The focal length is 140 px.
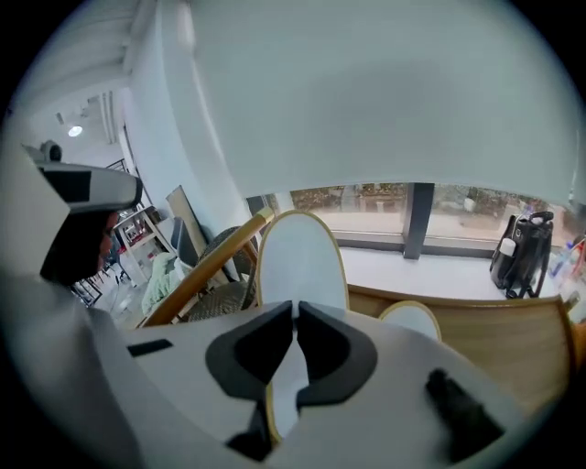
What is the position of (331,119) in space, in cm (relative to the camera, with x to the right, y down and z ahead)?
(11.7, -37.8, 36.9)

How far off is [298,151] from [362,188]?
0.393 meters

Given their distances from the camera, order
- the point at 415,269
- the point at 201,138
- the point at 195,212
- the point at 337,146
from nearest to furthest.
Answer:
the point at 337,146 → the point at 415,269 → the point at 201,138 → the point at 195,212

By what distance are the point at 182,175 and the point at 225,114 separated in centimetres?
43.5

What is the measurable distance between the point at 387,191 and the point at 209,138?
97.4 cm

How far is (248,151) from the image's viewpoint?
593 mm

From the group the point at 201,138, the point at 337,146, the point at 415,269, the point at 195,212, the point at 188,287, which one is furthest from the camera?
the point at 195,212

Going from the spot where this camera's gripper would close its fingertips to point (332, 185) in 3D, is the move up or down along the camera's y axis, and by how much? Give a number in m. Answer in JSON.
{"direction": "up", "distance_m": 0.242}

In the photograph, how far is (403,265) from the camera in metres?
0.532

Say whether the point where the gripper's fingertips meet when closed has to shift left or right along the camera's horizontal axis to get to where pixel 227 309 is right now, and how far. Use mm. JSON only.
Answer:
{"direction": "left", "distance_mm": 344}

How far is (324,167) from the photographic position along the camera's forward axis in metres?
0.480

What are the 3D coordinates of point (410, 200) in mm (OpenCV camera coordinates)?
(448, -136, 443)

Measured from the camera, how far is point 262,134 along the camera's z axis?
0.510 meters

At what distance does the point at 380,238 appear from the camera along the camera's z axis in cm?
65.4

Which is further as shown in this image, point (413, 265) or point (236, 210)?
point (236, 210)

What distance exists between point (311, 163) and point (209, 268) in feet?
1.604

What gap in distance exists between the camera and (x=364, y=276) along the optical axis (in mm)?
567

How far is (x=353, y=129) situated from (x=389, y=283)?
59.1 cm

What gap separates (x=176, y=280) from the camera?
614mm

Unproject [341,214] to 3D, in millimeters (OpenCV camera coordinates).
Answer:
(279, -122, 815)

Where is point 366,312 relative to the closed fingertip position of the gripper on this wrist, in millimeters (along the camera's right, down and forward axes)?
(118, 70, 80)

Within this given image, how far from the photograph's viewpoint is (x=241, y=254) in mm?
676

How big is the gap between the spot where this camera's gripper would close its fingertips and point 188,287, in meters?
0.152

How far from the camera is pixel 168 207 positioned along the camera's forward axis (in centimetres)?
121.6

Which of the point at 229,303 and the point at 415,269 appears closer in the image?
the point at 415,269

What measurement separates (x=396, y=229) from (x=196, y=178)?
1.089m

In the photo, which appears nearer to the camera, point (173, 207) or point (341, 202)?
point (341, 202)
